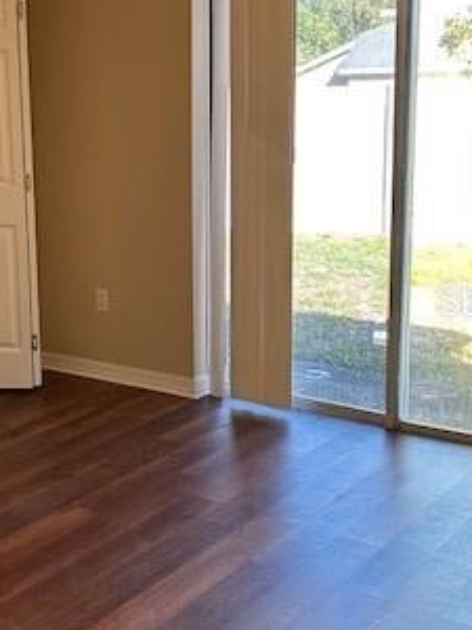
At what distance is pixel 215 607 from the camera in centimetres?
293

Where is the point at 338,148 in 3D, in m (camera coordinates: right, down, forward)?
(0.45, -0.75, 4.41)

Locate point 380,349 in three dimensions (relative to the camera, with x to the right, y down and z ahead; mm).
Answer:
(648, 156, 4505)

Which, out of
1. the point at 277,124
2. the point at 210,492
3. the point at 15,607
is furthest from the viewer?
the point at 277,124

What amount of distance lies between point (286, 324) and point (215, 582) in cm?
181

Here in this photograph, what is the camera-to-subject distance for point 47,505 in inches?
143

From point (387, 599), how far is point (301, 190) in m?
2.11

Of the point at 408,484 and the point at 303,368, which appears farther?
the point at 303,368

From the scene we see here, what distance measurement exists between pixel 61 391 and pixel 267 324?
45.6 inches

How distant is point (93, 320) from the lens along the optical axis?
525 cm

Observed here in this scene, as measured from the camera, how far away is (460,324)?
169 inches

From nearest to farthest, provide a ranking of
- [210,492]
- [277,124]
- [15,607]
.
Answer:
[15,607], [210,492], [277,124]

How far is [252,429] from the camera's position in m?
4.50

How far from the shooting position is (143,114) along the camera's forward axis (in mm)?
4836

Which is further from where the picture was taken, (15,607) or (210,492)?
(210,492)

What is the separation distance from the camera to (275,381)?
4.74 m

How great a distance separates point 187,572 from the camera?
314 cm

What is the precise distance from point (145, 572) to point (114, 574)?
0.33 ft

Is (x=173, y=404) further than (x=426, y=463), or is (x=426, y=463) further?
(x=173, y=404)

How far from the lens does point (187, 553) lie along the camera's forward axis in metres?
3.26

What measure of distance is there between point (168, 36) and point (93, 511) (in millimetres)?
2352

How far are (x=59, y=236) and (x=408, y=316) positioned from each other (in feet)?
6.47

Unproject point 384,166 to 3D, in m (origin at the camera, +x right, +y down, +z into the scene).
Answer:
(0.64, -0.64, 4.31)
